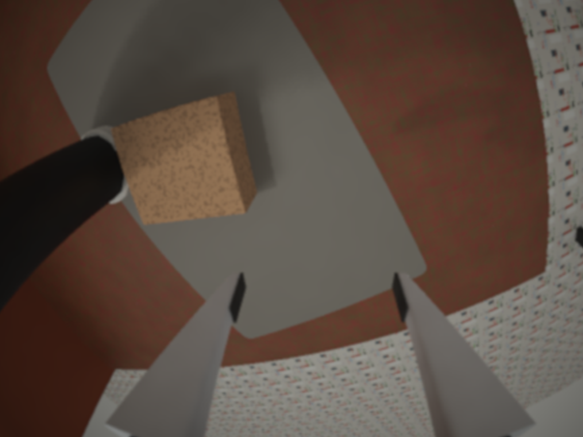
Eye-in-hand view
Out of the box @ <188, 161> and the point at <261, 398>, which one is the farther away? The point at <261, 398>.
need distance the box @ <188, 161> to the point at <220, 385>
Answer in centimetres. ~255.1 cm.
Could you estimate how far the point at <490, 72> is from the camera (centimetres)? ~19.6 cm.
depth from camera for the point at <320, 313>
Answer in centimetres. ~36.4 cm.
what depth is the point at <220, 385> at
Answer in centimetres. ~220.7 cm.
